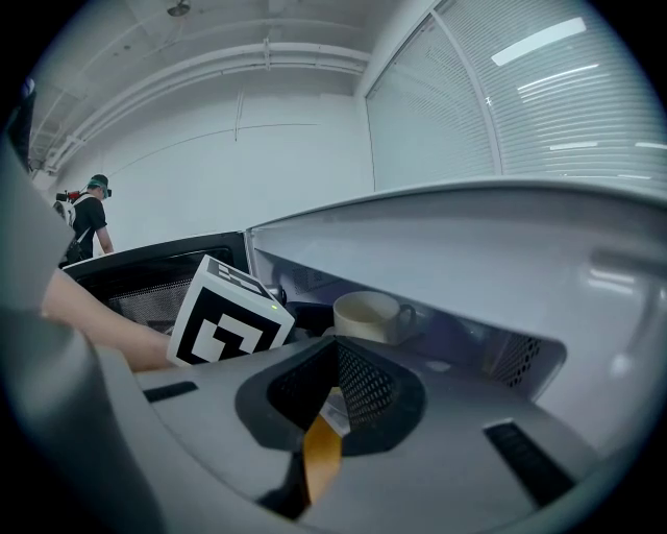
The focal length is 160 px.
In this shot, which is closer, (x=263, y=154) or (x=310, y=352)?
(x=310, y=352)

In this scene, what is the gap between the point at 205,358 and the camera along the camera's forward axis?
72 millimetres

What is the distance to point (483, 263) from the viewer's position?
0.03 meters

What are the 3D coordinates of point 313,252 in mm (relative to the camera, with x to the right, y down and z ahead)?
(-12, -6, 82)

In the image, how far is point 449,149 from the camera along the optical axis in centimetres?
63.1

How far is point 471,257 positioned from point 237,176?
1.95 meters

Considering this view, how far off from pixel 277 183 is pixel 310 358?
178.7cm

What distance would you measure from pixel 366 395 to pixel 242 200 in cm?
184.3

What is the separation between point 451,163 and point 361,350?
102.1 cm

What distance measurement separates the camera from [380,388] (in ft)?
0.21

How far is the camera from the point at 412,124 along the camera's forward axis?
823mm

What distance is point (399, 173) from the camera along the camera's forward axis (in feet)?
3.59

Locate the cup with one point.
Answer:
(370,316)

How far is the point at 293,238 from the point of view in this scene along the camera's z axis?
0.10 meters

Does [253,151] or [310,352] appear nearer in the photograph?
[310,352]

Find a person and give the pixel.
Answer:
(90,219)

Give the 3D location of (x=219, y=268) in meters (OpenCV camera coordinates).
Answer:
(-0.089, 0.004, 0.104)

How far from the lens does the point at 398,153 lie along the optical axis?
1.05 meters

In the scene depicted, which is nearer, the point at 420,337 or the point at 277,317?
the point at 277,317
